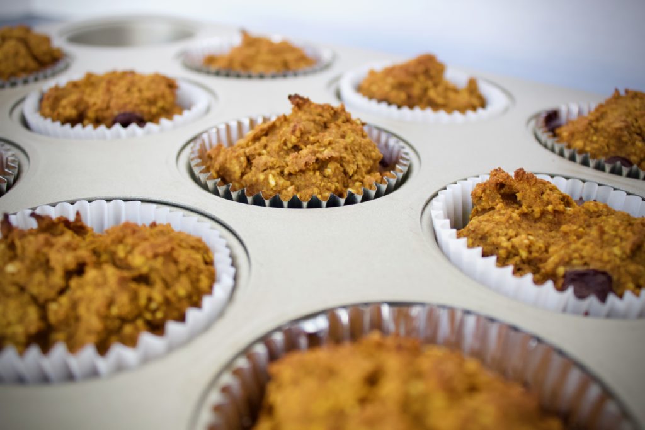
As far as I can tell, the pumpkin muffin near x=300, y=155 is twenty-one centimetres from the camera.
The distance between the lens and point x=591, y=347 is sixteen centimetres.
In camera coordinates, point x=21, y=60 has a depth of twenty-nine centimetres.
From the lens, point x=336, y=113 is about twenty-two centimetres away.
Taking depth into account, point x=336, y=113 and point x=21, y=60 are fifteen centimetres apart.
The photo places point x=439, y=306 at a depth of sixteen centimetres.
